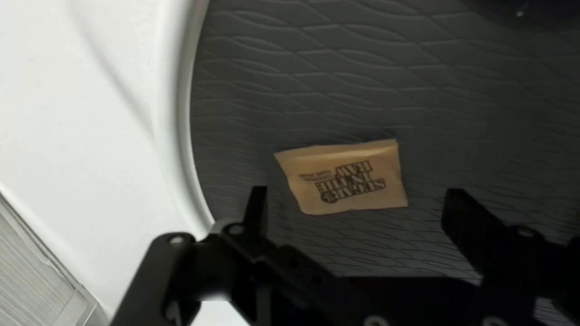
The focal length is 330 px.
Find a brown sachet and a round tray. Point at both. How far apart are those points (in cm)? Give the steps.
Brown sachet: pixel (344, 179), depth ≈ 18.1 cm
Round tray: pixel (178, 113), depth ≈ 15.7 cm
Gap across the image ≈ 8.8 cm
Depth gap = 18.1 - 15.7 = 2.4 cm
Distance = √(gap across the image² + depth gap²) = √(8.8² + 2.4²) = 9.1 cm
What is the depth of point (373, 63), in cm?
13.8
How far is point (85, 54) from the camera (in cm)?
17.1
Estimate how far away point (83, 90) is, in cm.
18.7
